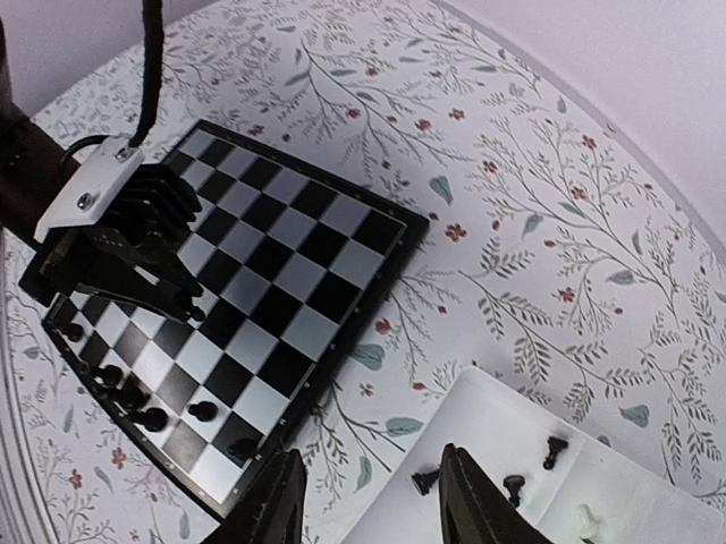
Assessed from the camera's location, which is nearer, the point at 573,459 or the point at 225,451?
the point at 573,459

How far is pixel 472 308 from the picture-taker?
0.948 ft

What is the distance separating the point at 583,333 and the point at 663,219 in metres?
0.163

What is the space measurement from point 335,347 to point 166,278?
0.124 meters

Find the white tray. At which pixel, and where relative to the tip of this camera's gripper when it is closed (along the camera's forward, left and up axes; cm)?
[499,435], offset (15.3, -9.5, -6.6)

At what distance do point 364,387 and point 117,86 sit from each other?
1.856 ft

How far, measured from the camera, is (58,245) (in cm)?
14.8

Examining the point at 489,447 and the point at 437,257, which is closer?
the point at 489,447

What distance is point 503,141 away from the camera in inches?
13.89

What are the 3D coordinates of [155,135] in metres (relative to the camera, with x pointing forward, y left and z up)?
(0.404, 0.254, 0.163)

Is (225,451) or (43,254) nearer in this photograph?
(43,254)

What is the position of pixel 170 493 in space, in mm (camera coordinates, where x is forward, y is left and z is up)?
(246, 154, -178)

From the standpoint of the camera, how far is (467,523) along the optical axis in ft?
0.233

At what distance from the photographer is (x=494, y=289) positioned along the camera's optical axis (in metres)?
0.294

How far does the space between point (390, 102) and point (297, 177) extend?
0.140m

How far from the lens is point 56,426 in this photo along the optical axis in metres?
0.270

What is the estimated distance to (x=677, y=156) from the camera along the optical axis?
0.313m

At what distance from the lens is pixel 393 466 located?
247 mm
